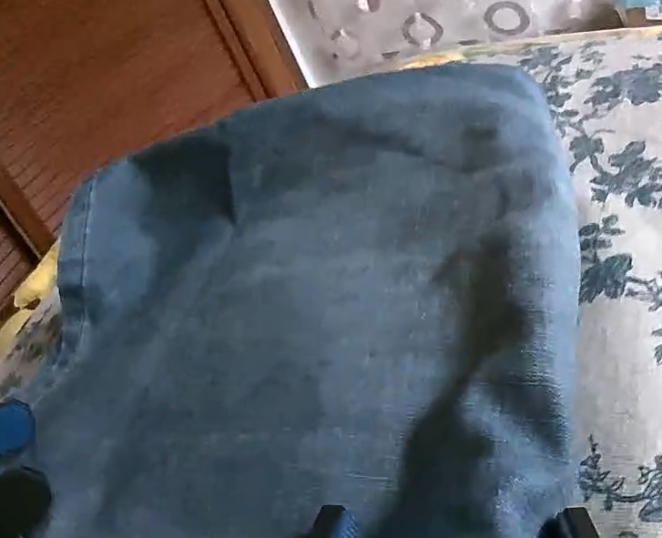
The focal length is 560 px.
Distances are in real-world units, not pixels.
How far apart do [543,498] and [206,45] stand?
1409mm

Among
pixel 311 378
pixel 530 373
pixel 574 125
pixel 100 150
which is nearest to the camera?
pixel 530 373

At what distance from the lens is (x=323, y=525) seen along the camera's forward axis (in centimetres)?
10.6

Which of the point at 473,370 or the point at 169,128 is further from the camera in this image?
the point at 169,128

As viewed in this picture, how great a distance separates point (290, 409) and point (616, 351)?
10.1cm

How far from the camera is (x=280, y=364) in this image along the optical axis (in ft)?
0.615

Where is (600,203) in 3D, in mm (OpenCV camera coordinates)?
(109, -31, 224)

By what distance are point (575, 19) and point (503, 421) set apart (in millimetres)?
2149

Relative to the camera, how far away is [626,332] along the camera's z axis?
0.542ft

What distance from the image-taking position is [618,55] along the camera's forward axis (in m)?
0.352

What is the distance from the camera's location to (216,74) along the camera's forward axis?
136.5cm

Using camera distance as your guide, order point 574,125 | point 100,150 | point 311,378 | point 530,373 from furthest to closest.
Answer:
point 100,150 → point 574,125 → point 311,378 → point 530,373

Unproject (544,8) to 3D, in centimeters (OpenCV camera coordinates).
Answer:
(71.1, -98.7, 190.3)

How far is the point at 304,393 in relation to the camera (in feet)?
0.570

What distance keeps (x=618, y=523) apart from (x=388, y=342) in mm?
83

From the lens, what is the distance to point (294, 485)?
0.150 metres

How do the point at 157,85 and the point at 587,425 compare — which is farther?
the point at 157,85

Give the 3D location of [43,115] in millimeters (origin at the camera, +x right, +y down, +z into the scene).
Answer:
(-527, -301, 962)

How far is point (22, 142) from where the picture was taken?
0.918 metres

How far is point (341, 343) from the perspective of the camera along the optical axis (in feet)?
0.595

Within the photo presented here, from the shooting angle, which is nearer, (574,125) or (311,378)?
(311,378)

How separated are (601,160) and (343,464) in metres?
0.189

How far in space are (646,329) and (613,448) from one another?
4.6 cm
